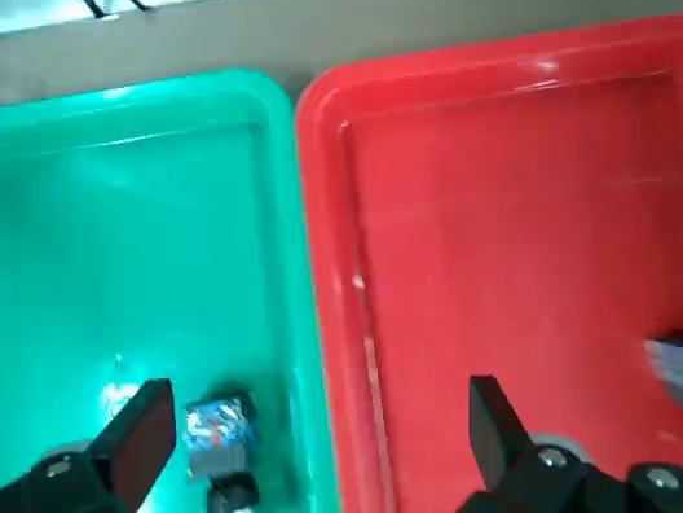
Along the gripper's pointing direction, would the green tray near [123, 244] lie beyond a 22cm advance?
no
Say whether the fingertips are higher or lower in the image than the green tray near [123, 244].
lower
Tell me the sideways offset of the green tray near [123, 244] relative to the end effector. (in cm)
left: 14.2cm
